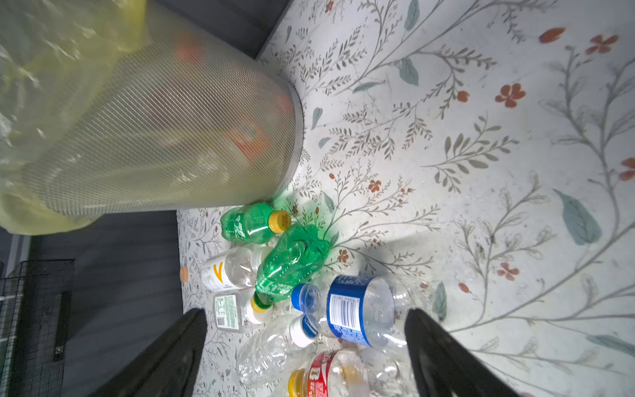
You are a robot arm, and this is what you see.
(1) What advance is still needed to bring the fingertips level with the blue-capped bottle at (356, 308)? I need it in cm.
Solution: Approximately 6.9 cm
(2) How far to the left or right of where the gripper is pointing is the blue-capped bottle at (356, 308)? I need it in cm.
Solution: Right by 4.5 cm
(3) gripper has to go left to reach the green bottle at (252, 224)? Return a boolean.
Solution: True
(4) How far away from the viewer does the green bottle at (252, 224) sit? I need it in cm.
Solution: Approximately 33.5 cm
